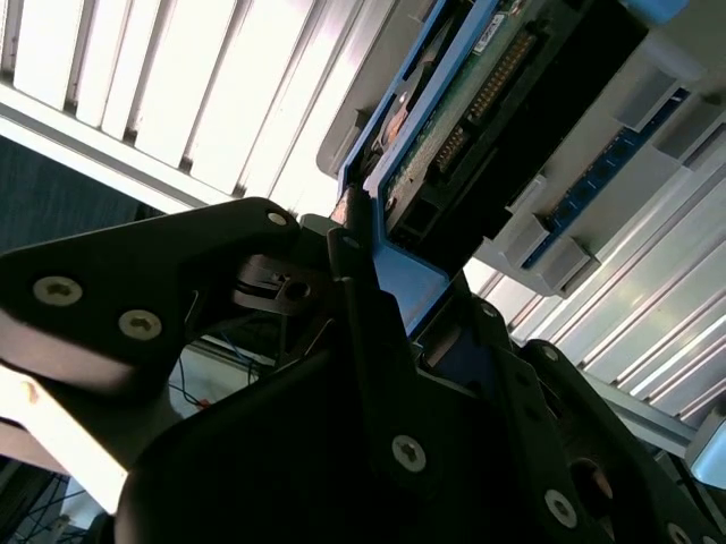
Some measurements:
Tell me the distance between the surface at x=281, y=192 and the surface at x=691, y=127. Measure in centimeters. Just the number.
26
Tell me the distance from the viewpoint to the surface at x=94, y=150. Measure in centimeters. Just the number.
31
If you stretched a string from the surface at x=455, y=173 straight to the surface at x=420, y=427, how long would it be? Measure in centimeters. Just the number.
7
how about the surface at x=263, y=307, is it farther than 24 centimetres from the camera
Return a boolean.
False
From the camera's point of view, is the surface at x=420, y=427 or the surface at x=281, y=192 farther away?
surface at x=281, y=192
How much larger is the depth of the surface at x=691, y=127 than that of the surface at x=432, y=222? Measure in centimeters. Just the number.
14
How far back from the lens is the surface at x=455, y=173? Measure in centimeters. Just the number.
12
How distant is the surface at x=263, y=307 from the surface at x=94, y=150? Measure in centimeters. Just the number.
27
